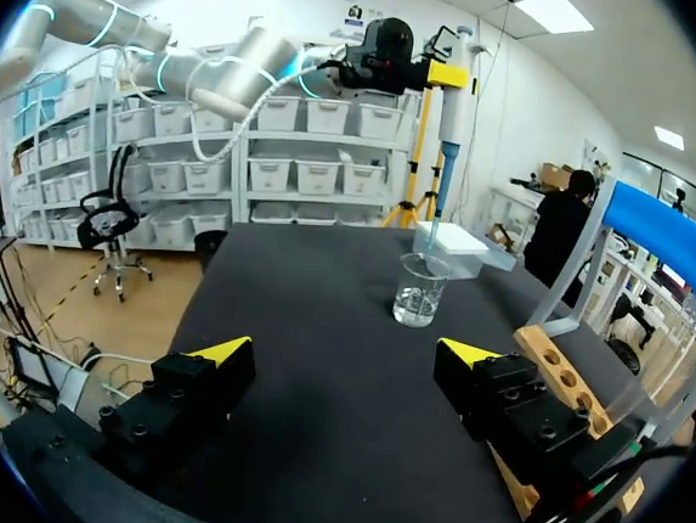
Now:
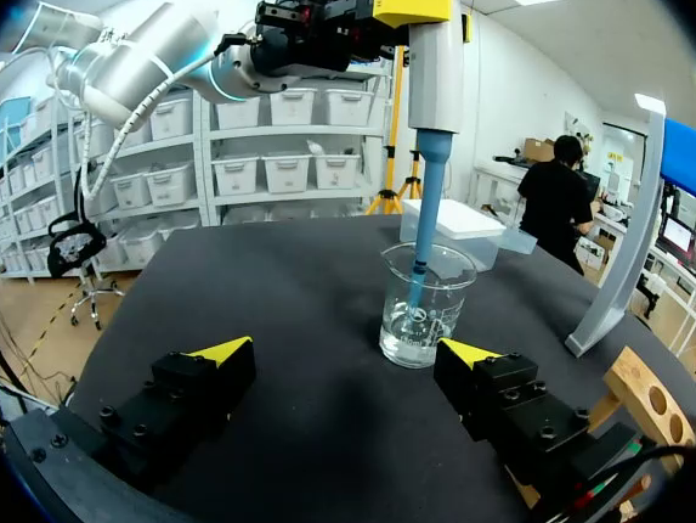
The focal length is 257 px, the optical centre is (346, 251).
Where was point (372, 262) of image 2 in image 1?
[387, 266]
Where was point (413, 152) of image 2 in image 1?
[434, 169]
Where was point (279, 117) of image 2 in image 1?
[315, 125]
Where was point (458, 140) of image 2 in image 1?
[476, 159]
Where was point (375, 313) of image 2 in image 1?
[392, 295]
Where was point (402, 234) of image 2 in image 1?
[415, 246]
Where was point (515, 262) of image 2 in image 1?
[496, 276]
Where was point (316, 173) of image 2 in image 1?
[343, 180]
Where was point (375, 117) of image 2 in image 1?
[403, 133]
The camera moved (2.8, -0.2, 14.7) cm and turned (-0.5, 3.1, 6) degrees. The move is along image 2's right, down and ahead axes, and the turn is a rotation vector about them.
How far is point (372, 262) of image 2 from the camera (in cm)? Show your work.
Match in image 1: (387, 266)
Lens distortion: small
With the camera's turn undone = (387, 266) rotated by (0.5, -3.1, -6) degrees = (374, 260)
Shift in x = 374 - 372 = 2 px, too small to triangulate
Depth: about 33.7 cm
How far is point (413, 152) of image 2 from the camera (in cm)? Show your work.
Match in image 1: (434, 169)
Lens distortion: too large to triangulate
Depth: about 168.9 cm
